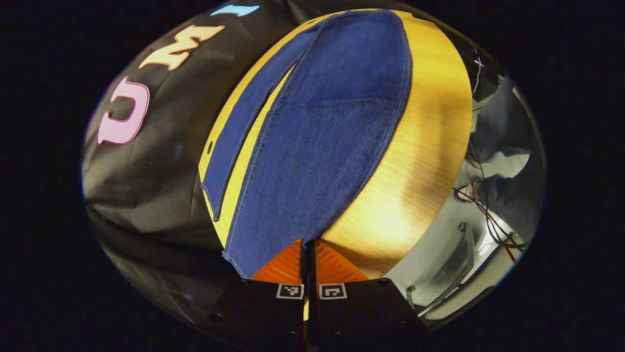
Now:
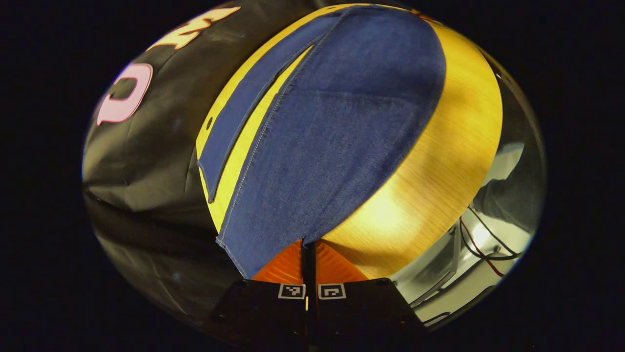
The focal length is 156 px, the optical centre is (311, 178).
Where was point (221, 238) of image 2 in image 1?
[227, 252]
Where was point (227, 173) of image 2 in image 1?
[229, 191]
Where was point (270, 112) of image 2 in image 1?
[264, 128]
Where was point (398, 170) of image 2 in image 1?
[379, 159]
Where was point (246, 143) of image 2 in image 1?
[245, 160]
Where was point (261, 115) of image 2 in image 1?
[257, 133]
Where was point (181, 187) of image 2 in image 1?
[187, 211]
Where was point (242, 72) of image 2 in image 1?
[236, 95]
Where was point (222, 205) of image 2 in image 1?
[227, 221]
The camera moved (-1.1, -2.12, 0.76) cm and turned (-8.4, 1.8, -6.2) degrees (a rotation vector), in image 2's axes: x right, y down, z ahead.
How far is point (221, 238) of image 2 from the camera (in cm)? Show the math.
Same point in image 1: (227, 252)
Lens distortion: too large to triangulate
Depth ~ 27.4 cm
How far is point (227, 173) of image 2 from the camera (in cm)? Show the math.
Same point in image 1: (229, 191)
Lens distortion: too large to triangulate
Depth ~ 29.9 cm
